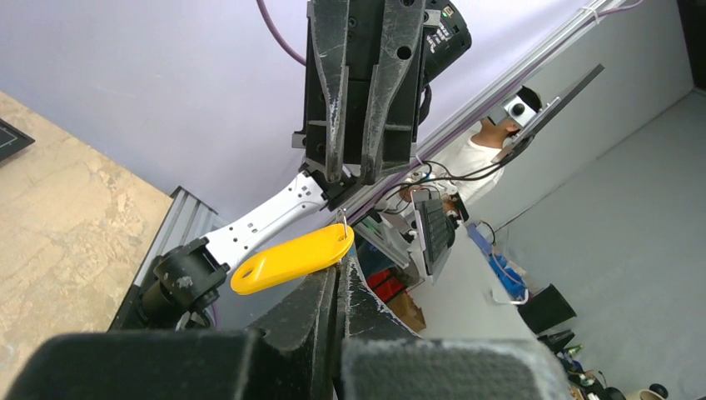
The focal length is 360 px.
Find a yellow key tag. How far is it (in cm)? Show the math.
Position in the image: (310, 253)
Opposite edges: (230, 283), (353, 236)
Apparent size = sqrt((353 - 230)**2 + (283 - 236)**2) = 132 px
True size ~ 4.7 cm
Depth = focal length * true size / apparent size = 360 * 4.7 / 132 = 12.8 cm
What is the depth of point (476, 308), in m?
2.61
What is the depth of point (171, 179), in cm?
74.6
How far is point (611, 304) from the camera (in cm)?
226.9
